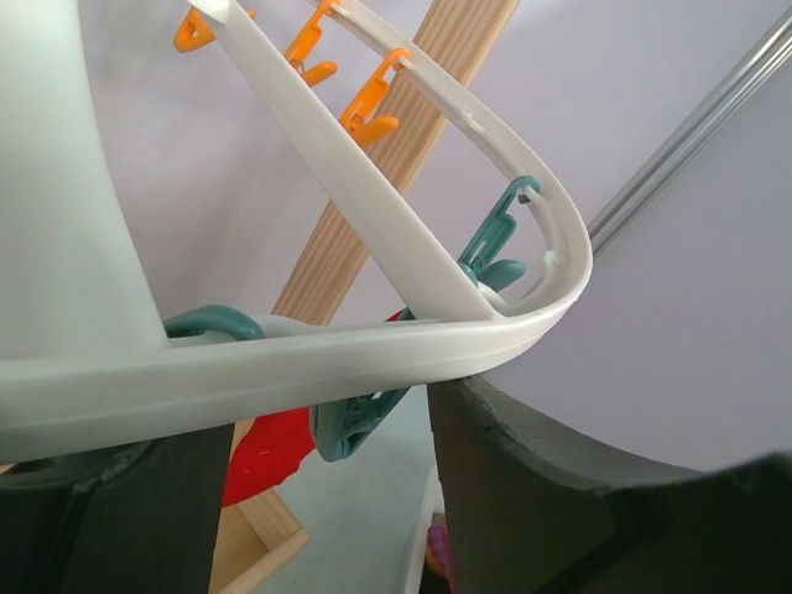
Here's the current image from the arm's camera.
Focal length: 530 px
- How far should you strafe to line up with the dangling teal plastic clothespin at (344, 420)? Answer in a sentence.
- The left-right offset of the dangling teal plastic clothespin at (344, 420) with respect to the end effector is 0.003 m right.
